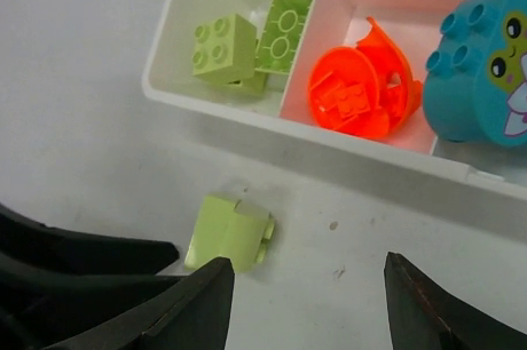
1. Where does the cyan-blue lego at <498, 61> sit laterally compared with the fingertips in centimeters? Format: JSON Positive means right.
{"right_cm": 6.7}
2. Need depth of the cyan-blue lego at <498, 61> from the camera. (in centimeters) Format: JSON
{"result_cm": 15.8}
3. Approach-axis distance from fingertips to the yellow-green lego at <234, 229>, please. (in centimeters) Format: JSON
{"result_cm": 7.1}
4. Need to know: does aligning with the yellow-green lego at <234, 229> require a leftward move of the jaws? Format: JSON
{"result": true}
